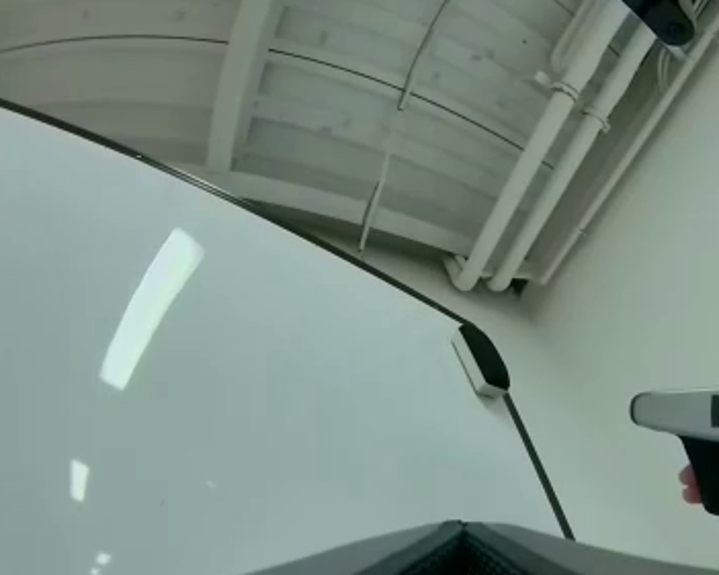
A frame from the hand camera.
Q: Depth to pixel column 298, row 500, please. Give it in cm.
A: ~15.9 cm
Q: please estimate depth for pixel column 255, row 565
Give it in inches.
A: ~4.6 in
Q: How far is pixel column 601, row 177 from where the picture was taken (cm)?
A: ~117.7 cm
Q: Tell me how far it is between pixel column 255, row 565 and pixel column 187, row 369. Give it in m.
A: ~0.127 m
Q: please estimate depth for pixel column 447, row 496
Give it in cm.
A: ~20.3 cm
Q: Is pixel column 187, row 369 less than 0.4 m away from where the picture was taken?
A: yes
